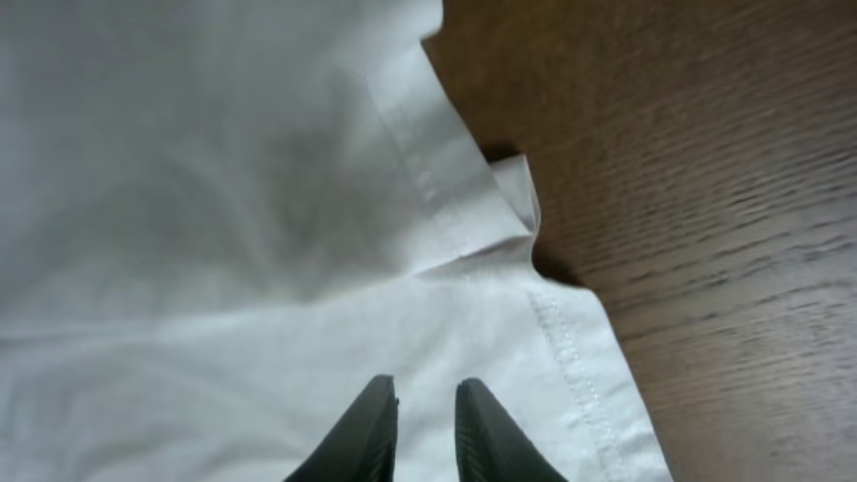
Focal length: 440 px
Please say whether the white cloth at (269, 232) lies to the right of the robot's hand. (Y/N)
N.
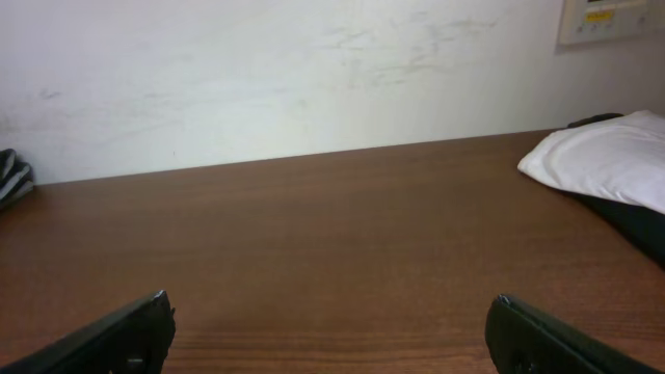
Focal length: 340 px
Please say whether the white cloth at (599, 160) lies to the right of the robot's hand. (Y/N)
Y.
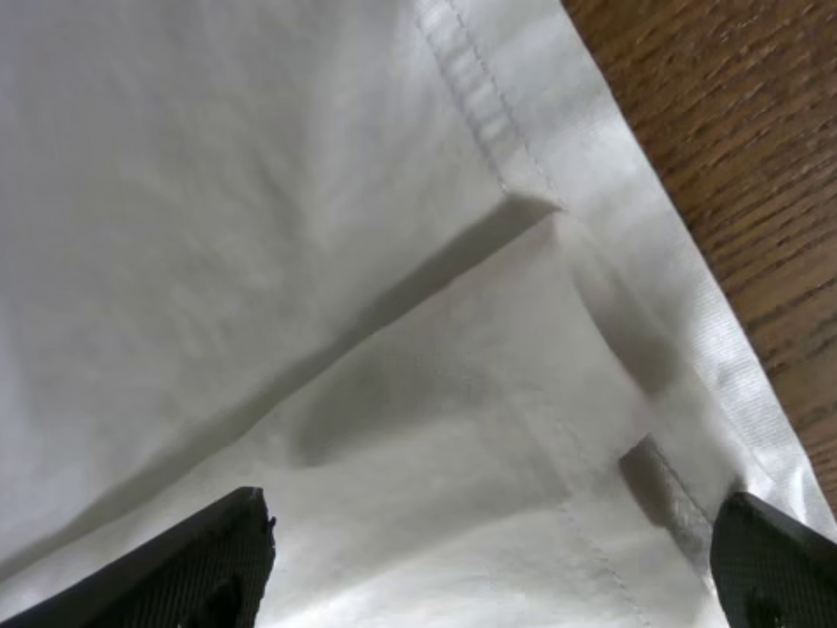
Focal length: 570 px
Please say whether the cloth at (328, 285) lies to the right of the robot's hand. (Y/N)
N.
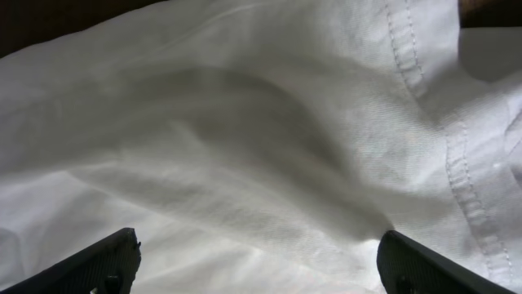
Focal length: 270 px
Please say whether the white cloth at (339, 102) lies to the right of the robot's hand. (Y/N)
Y.
